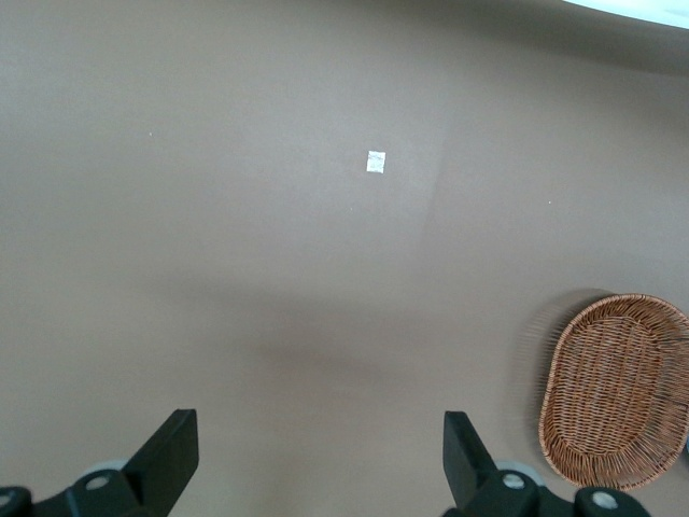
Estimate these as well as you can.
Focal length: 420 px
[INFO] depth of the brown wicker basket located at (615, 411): 63.9 centimetres
